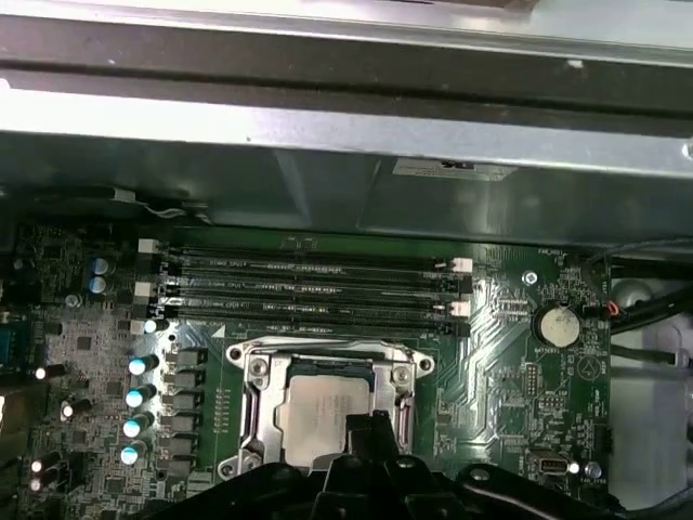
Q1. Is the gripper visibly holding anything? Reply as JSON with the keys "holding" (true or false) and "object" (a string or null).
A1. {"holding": false, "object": null}

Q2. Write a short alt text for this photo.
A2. A black robot gripper reaches toward the processor on a green motherboard inside an open metal case.

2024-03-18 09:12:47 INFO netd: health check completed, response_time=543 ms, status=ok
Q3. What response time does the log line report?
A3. 543 ms

Q4. In this picture, how far from the camera is the spot at (251, 381) (cm)? Just the number.
A4. 20.8

Q5. How far into the scene is the spot at pixel (265, 473), counting from the camera (cm)? Just the number.
A5. 10.9

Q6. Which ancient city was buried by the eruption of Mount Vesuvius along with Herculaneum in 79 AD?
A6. Pompeii

Q7. Which has the larger distance to the camera, the spot at pixel (178, 80) or the spot at pixel (280, 310)?
A7. spot at pixel (280, 310)

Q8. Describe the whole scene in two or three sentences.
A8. The camera looks into an open metal computer case with a green circuit board inside. A processor sits in a metal socket frame near the middle, below a row of long dark memory slots, with a round coin battery to the right. A black gripper reaches in from the bottom edge, in front of the processor.

Q9. Which is nearer to the camera, would you say: the spot at pixel (519, 229) or the spot at pixel (511, 488)?
A9. spot at pixel (511, 488)

